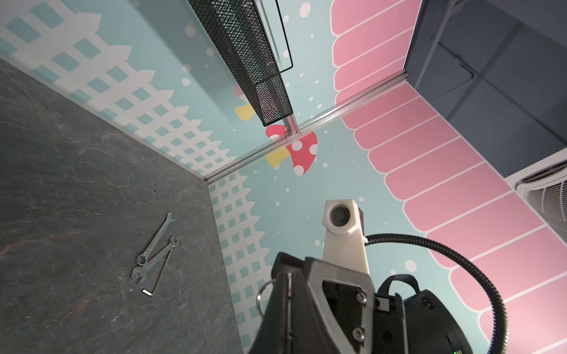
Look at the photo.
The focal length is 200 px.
The distance between the lens and the spot at column 442, row 205 is 63 centimeters.
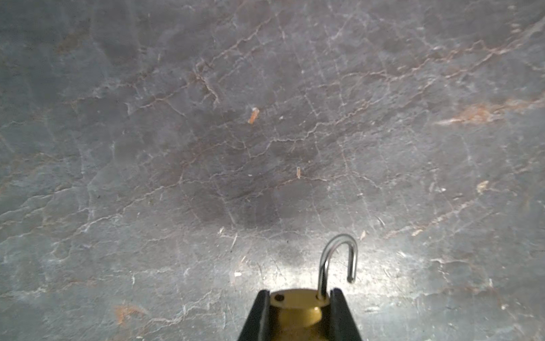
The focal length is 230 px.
The distance between the lens and the spot at column 177, row 101 is 13 centimeters.
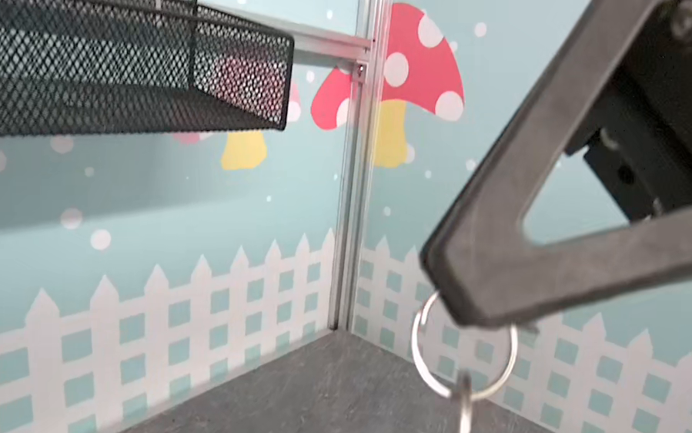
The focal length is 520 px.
The distance between the lens and the spot at column 145, row 290 is 65 centimeters.
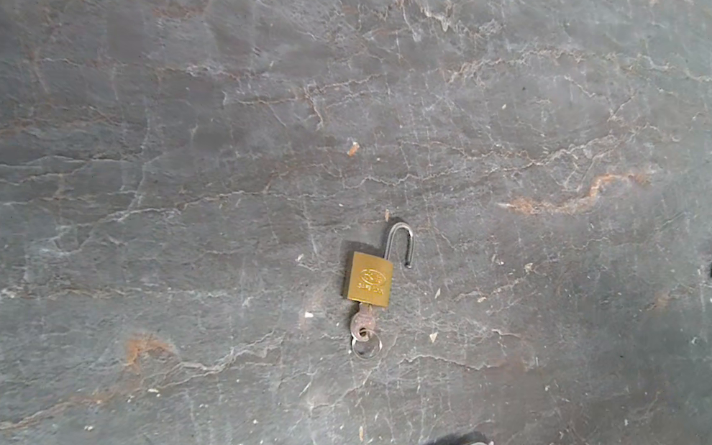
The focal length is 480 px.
The distance between the lens and the spot at column 144, row 52 is 25 centimeters.
